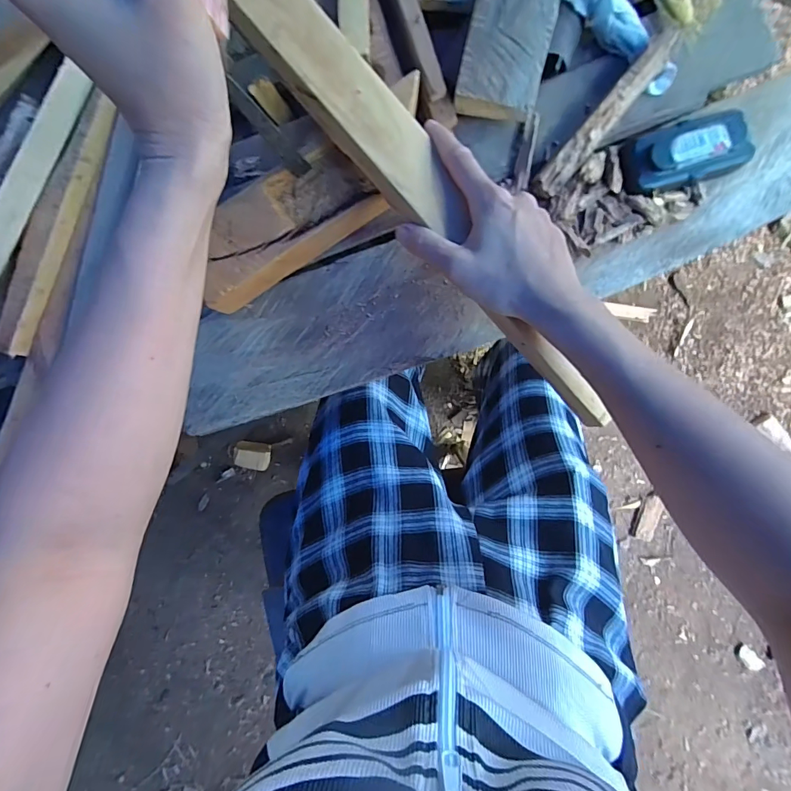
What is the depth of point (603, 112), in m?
0.344
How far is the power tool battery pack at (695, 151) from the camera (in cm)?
36.3
